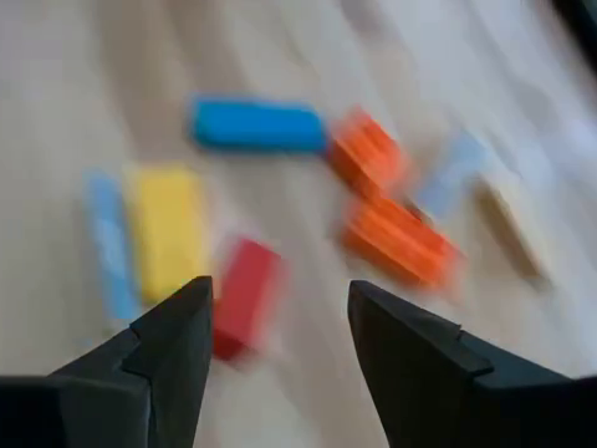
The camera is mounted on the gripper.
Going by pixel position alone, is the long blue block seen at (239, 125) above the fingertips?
yes
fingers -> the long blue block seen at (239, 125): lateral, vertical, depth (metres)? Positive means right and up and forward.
-0.015, 0.030, 0.134
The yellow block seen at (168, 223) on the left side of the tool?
yes
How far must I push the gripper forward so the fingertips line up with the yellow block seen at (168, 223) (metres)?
0.076
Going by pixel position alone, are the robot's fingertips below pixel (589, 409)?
no
